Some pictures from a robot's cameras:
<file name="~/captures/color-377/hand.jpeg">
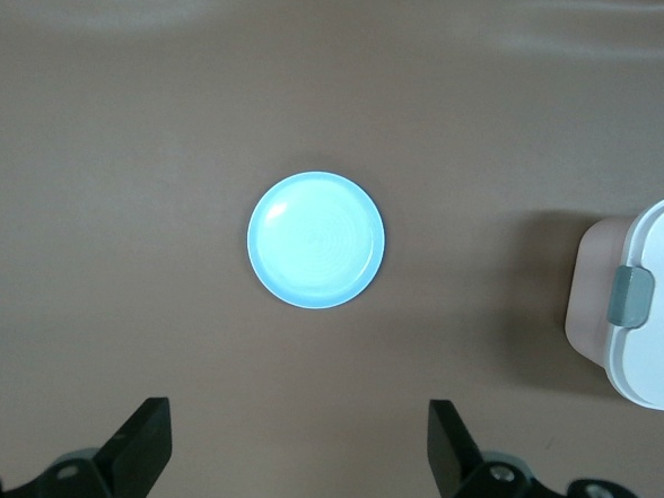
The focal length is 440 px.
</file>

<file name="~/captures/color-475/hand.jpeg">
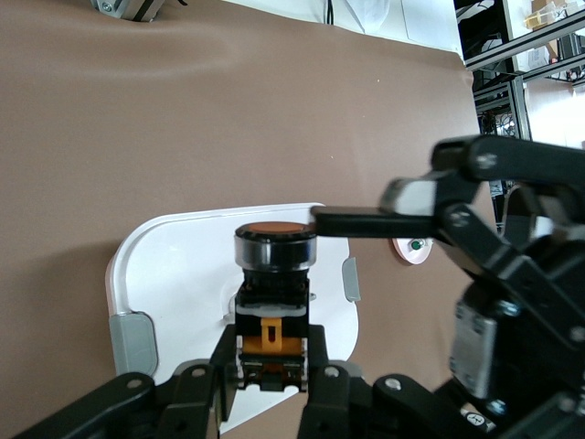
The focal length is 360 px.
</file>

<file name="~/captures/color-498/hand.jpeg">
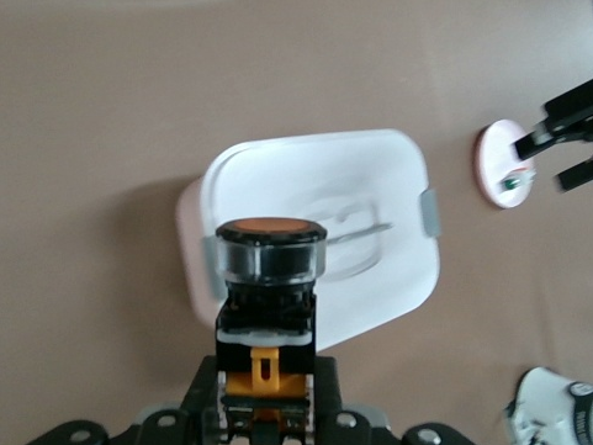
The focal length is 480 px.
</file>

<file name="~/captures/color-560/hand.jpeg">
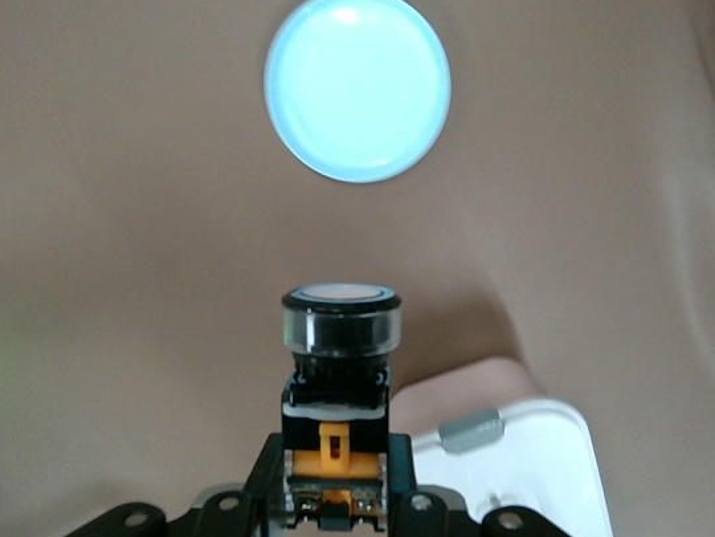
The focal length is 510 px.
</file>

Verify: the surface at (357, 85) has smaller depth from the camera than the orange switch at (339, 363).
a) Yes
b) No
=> b
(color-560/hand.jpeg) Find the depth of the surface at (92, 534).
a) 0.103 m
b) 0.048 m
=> a
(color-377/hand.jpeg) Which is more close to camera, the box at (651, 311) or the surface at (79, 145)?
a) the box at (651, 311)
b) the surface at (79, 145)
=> a
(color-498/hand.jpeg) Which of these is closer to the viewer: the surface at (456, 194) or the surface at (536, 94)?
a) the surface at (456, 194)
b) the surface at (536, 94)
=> a
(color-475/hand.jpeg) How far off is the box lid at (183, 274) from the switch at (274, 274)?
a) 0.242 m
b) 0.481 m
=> a
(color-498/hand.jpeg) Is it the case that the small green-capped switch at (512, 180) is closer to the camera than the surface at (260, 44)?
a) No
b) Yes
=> a
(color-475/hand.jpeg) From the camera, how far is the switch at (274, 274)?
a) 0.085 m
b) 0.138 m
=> b
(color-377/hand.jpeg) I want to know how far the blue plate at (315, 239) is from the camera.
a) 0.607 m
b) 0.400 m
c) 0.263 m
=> a
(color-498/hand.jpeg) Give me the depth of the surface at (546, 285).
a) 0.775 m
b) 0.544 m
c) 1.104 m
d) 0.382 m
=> c
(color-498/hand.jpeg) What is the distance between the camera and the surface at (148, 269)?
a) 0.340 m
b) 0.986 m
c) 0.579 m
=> c
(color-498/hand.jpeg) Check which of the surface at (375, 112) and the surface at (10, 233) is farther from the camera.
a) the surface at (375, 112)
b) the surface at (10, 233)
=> a
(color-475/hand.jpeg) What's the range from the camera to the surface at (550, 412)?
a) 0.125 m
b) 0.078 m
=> a
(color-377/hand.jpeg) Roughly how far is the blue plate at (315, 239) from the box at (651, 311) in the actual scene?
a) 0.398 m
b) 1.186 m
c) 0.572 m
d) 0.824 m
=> a
